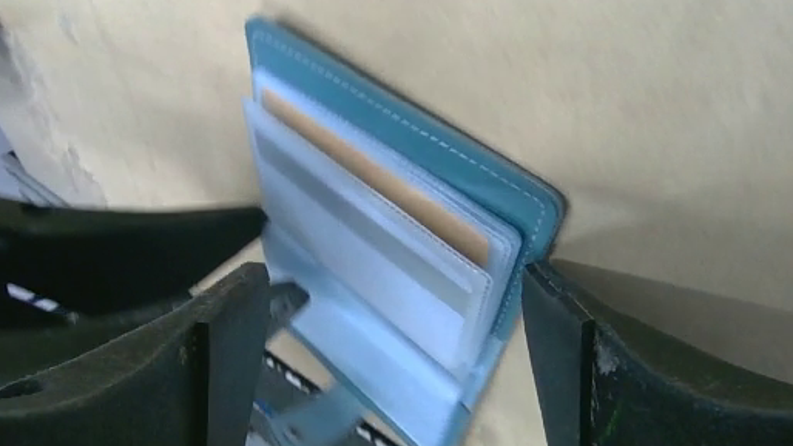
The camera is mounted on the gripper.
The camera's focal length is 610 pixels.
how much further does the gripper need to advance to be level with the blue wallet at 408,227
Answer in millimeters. ~19mm.
